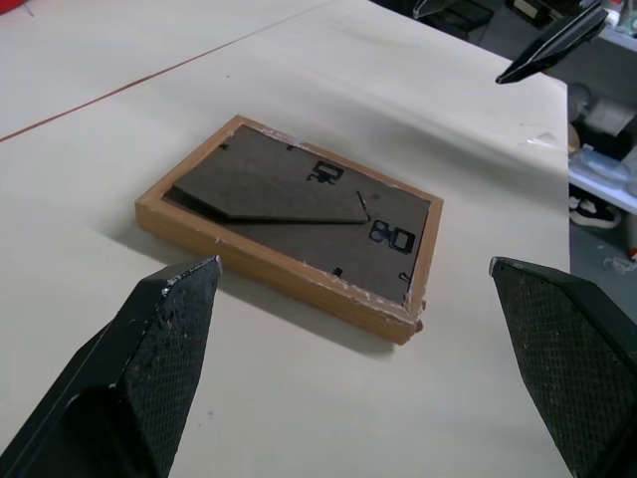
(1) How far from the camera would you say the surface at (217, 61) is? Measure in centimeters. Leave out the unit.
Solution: 38.7
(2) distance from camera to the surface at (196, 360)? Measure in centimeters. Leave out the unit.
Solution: 8.3
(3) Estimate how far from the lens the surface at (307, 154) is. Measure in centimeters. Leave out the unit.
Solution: 27.6
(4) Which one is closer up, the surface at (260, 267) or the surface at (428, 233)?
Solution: surface at (260, 267)
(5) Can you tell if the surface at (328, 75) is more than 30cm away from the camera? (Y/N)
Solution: Y.
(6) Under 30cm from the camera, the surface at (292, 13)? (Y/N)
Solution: N.
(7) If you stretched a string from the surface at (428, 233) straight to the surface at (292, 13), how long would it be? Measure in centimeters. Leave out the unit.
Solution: 44.3
